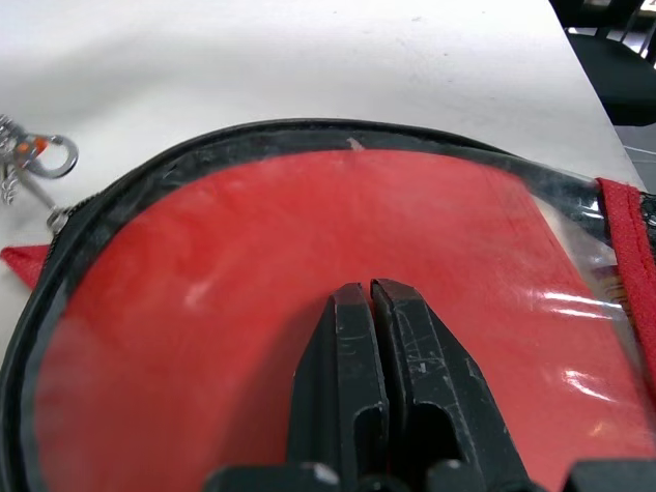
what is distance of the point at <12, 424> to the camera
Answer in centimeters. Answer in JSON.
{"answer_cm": 8.4}
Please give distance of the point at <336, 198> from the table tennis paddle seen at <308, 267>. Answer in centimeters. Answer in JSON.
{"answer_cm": 2.9}
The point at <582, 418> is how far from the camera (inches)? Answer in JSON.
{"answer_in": 3.6}
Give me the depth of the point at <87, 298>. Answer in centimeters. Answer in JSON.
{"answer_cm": 10.4}
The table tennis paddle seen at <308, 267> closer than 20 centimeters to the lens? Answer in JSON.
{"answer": true}
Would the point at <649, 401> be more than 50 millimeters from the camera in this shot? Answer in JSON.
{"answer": true}
